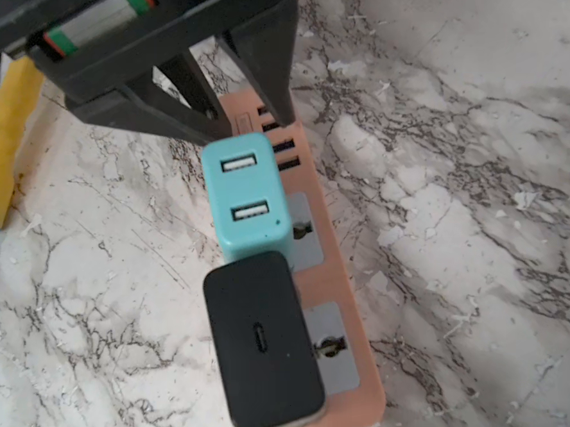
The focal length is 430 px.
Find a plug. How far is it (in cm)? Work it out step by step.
Pixel: (263, 343)
Opposite edges: (216, 354), (308, 333)
Size in pixels = sqrt((308 - 216)^2 + (354 - 333)^2) = 94 px
Physical size: about 2.8 cm
Depth = focal length * physical size / size in pixels = 430 * 2.8 / 94 = 12.8 cm
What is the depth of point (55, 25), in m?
0.11
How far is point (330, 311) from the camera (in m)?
0.17
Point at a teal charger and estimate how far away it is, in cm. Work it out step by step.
Pixel: (250, 210)
Opposite edges: (234, 137), (259, 253)
Size in pixels = sqrt((259 - 234)^2 + (253 - 137)^2) = 119 px
Physical size: about 4.1 cm
Depth = focal length * physical size / size in pixels = 430 * 4.1 / 119 = 14.8 cm
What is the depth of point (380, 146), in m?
0.23
